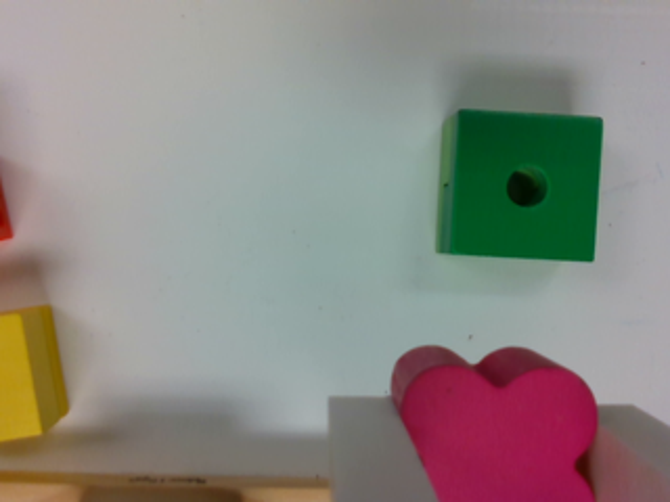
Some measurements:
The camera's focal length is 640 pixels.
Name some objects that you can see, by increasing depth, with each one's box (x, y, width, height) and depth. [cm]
yellow block: [0, 305, 69, 136], 25.7 cm
red block: [0, 182, 13, 59], 27.7 cm
green cube block: [438, 109, 165, 152], 28.1 cm

